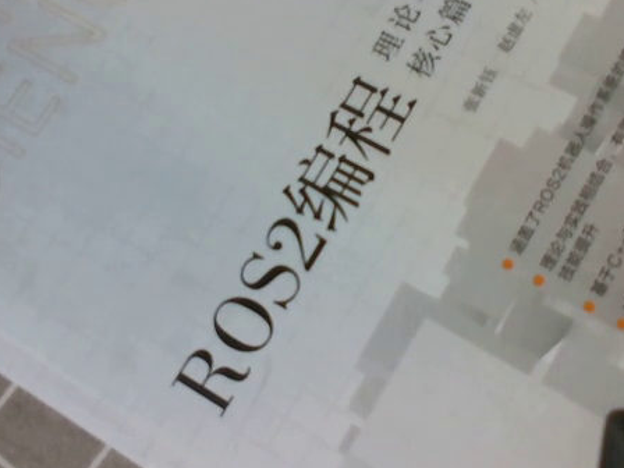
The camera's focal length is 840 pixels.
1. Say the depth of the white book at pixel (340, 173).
About 22.4 centimetres.
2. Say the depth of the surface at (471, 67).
About 22.6 centimetres.
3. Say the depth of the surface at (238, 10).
About 24.1 centimetres.
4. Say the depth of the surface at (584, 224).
About 21.2 centimetres.
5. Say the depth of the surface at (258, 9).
About 24.0 centimetres.
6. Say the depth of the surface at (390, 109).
About 22.7 centimetres.
